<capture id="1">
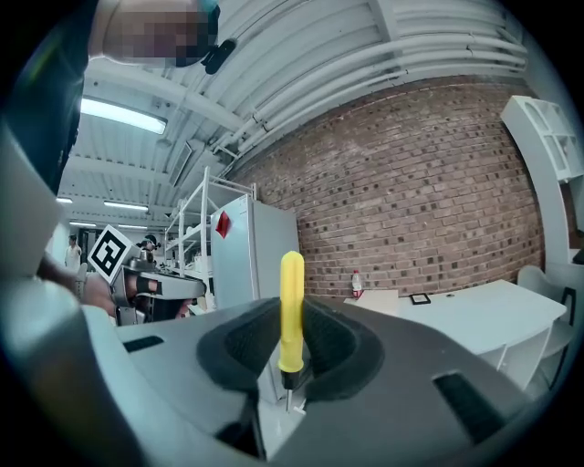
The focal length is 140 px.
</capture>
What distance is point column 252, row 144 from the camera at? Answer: 149.3 cm.
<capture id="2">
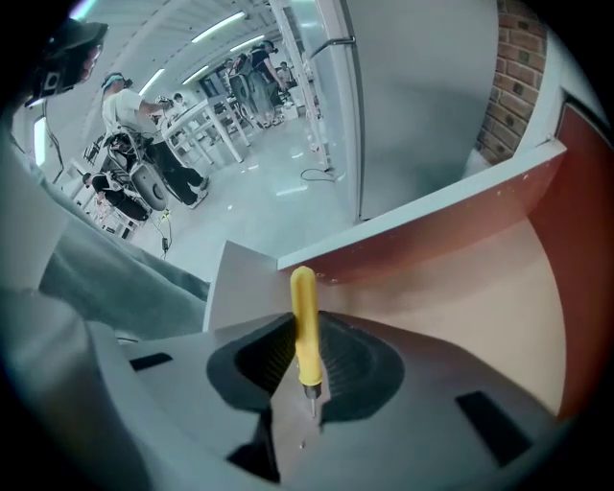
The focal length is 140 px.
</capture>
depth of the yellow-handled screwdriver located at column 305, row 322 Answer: 10.3 cm.
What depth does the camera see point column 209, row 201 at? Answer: 120.2 cm.
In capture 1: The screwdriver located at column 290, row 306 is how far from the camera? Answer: 10.1 cm.
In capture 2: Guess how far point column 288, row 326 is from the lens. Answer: 9.5 cm.
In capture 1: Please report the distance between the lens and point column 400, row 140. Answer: 78.4 cm.
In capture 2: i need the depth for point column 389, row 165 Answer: 40.7 cm.
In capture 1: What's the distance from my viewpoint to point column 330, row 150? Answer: 113.4 cm.
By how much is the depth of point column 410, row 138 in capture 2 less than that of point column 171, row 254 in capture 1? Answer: 268.0 cm.
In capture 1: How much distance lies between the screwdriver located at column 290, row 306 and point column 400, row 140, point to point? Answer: 133.2 cm.
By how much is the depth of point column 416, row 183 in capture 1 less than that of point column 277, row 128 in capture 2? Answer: 93.6 cm.
